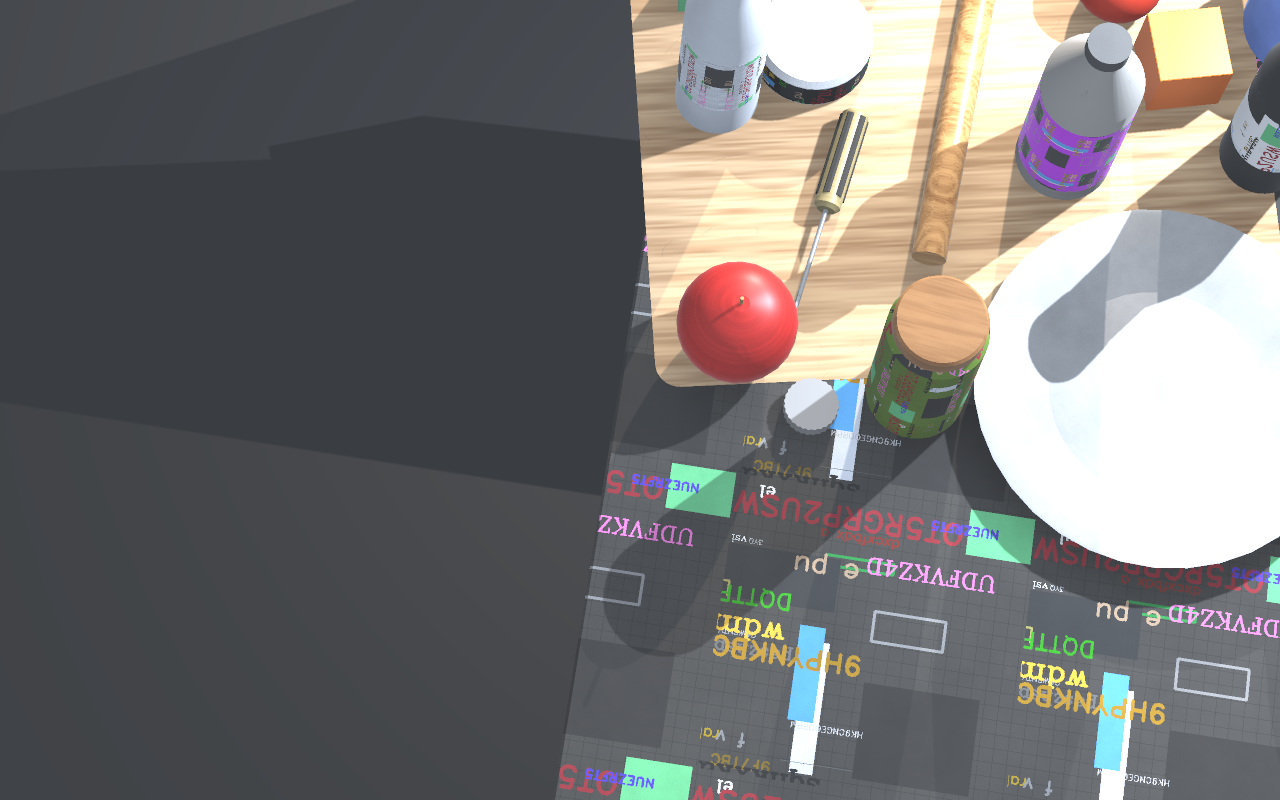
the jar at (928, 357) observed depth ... 2.1 m
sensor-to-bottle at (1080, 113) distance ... 2.1 m
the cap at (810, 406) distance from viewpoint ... 2.2 m
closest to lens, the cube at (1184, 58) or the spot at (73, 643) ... The cube at (1184, 58)
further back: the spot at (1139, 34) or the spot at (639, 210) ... The spot at (639, 210)
